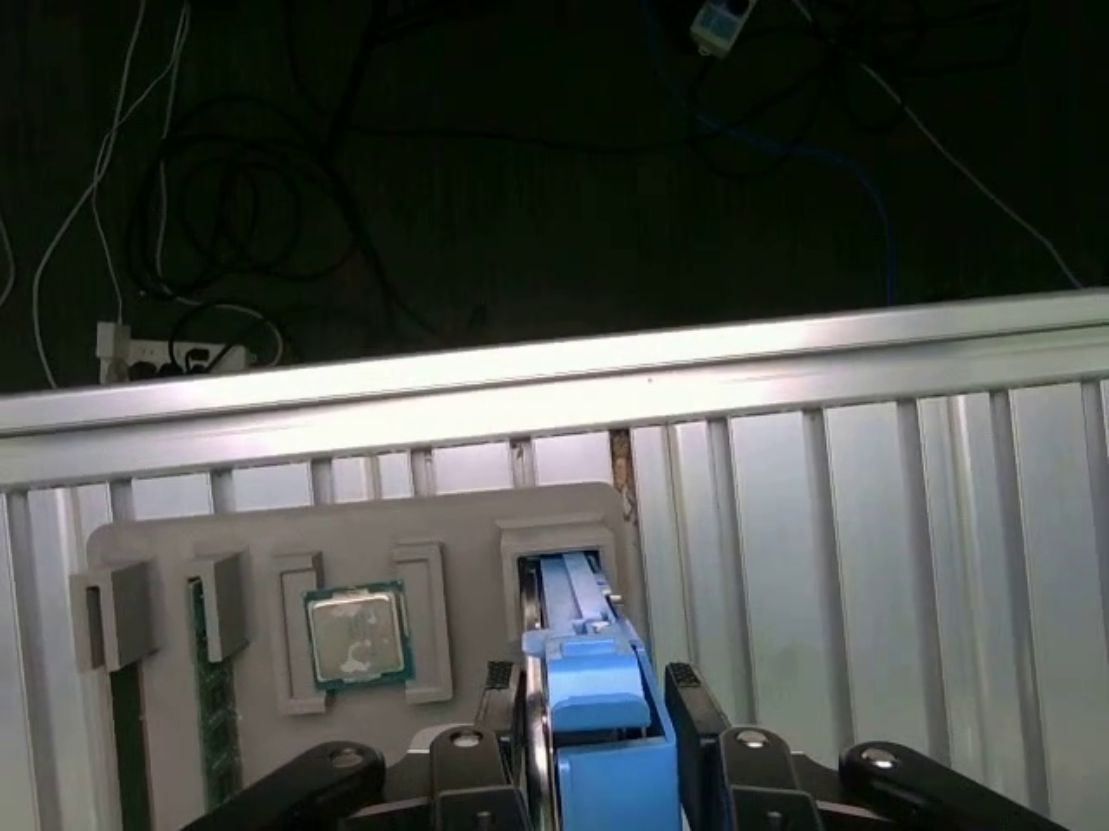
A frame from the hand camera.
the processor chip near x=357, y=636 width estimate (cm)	3.6
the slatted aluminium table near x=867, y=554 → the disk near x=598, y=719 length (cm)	20.1
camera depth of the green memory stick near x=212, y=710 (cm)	24.3
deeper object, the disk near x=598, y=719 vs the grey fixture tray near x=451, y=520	grey fixture tray
